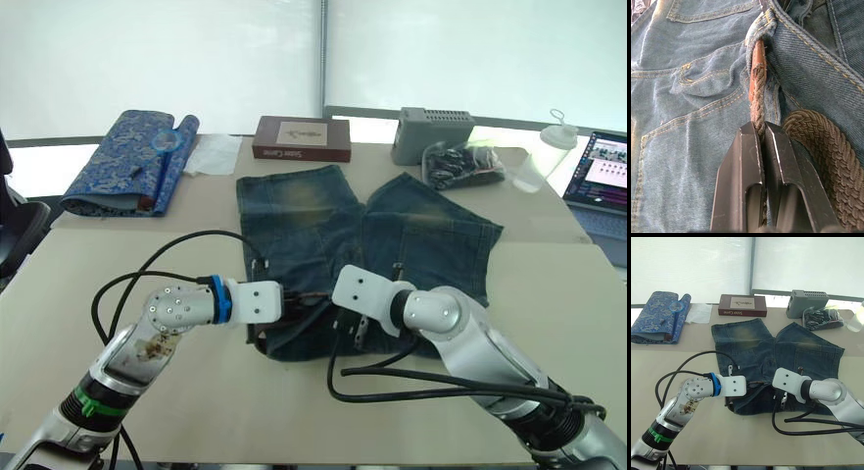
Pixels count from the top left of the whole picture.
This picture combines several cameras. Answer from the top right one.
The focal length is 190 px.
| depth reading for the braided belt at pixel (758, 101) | 9.2 cm |
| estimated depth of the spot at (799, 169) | 6.4 cm |
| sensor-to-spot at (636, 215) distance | 18.1 cm |
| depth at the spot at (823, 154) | 9.8 cm |
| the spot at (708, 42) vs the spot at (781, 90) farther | the spot at (708, 42) |
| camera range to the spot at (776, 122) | 12.6 cm |
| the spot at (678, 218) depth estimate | 14.9 cm |
